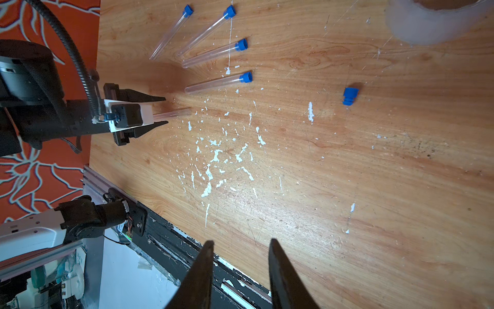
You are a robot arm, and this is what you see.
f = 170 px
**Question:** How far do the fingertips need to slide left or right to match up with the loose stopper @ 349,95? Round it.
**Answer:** Around 14 centimeters to the right.

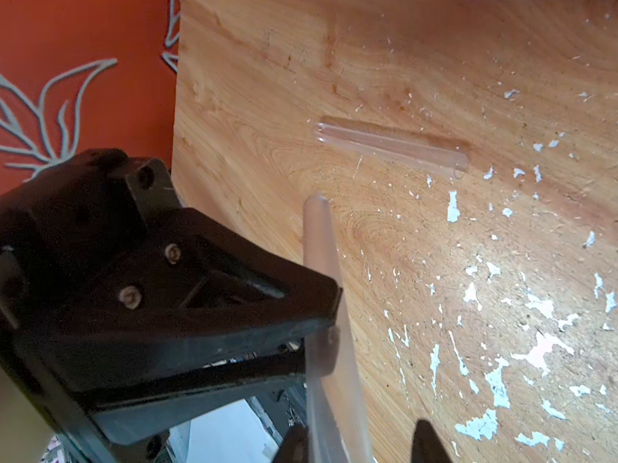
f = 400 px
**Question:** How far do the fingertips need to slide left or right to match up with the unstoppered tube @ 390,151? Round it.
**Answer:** Around 2 centimeters to the right.

